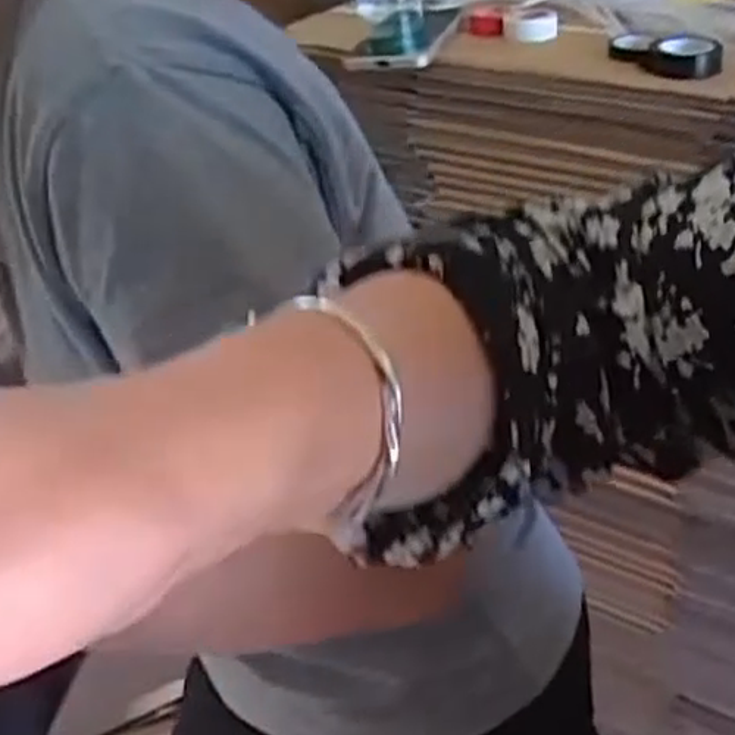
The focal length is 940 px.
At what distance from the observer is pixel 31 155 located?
0.43 metres

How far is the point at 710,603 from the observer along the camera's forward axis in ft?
2.95

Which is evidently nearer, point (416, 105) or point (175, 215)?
point (175, 215)

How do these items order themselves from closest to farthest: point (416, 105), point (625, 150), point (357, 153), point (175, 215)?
point (175, 215), point (357, 153), point (625, 150), point (416, 105)

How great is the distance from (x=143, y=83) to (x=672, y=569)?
714mm

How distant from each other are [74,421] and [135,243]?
25.5cm

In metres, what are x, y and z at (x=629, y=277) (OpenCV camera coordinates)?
(0.092, -0.032, 0.320)

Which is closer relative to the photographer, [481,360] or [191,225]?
[481,360]

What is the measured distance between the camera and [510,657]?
0.60 m

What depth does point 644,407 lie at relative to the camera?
1.101ft

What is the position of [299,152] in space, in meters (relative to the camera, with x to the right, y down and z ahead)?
(-0.032, -0.104, 0.459)

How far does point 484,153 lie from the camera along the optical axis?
2.683 feet

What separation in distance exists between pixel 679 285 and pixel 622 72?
453 mm

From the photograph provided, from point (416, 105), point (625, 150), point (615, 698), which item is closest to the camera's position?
point (625, 150)

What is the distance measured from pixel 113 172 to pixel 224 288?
66 millimetres

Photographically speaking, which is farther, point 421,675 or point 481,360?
point 421,675

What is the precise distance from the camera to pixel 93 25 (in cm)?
42.2

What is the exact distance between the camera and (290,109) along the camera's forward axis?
0.47 m

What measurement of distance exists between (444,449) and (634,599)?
2.431 feet

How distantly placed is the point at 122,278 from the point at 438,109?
46.4 cm

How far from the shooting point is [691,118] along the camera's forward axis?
0.68 m

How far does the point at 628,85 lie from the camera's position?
70.0 centimetres

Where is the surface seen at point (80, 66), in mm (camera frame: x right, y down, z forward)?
(-119, -126, 409)
